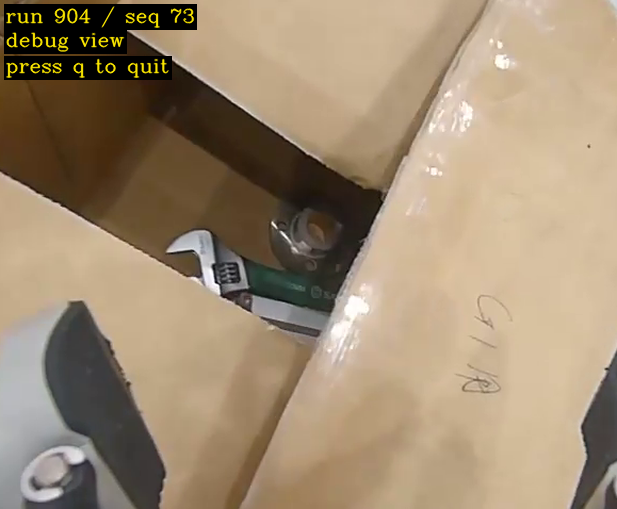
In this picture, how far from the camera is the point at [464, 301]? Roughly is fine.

Around 7 in.

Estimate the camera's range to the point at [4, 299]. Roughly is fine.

Around 6 in.

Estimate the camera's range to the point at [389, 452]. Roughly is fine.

Around 6 in.

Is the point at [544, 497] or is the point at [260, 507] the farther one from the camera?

The point at [544, 497].

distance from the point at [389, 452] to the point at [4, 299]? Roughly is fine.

Around 5 in.

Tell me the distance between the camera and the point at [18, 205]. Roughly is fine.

Around 7 in.

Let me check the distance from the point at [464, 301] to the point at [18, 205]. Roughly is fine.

Around 6 in.

